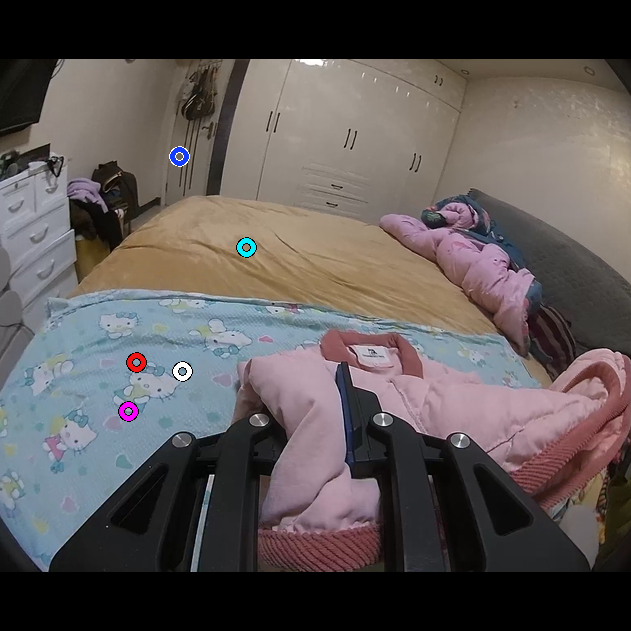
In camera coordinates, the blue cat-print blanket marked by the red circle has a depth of 37.6 centimetres.
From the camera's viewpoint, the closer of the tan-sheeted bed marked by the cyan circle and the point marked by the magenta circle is the point marked by the magenta circle.
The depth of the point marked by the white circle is 40.2 centimetres.
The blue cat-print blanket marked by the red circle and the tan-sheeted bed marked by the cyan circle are 62.0 centimetres apart.
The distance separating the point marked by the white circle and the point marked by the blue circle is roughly 305.5 centimetres.
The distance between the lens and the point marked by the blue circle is 225.0 centimetres.
